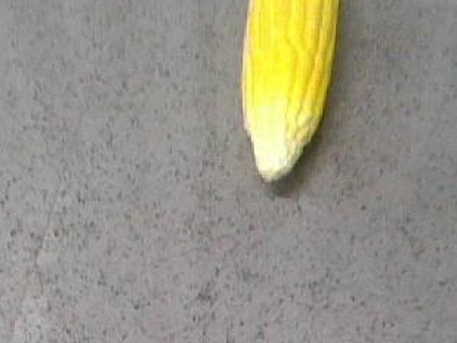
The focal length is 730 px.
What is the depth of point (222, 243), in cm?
35.4
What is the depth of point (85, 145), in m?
0.405
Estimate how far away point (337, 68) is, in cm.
42.8
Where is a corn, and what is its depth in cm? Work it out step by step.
Pixel: (293, 5)
Edge pixels: (244, 51), (331, 62)
Span in pixels = √((331 - 244)² + (62 - 51)²) = 88 px
Actual span ≈ 4.5 cm
Distance = focal length · actual span / span in pixels = 730 · 4.5 / 88 = 37.3 cm
